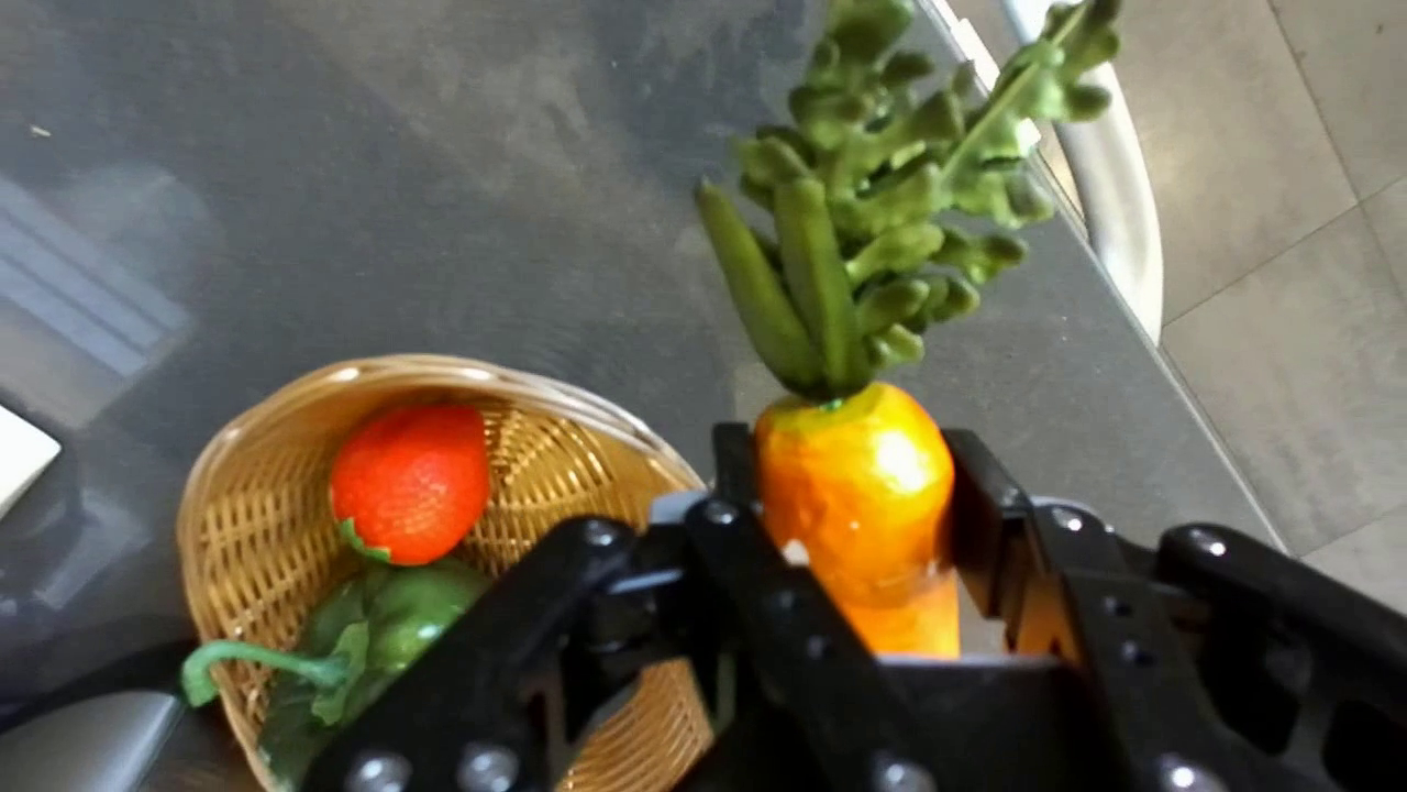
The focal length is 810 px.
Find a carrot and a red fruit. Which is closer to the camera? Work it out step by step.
Carrot: pixel (856, 517), depth: about 14.1 cm
Red fruit: pixel (413, 483), depth: about 21.7 cm
Compare the depths: 14.1 < 21.7
Closer to the camera: carrot
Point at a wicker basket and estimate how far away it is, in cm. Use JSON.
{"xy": [550, 440], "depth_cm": 23.9}
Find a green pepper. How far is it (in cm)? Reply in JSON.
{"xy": [406, 615], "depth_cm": 22.3}
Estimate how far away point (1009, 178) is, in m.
0.131
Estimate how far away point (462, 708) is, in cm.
8.5
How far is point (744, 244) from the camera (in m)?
0.141
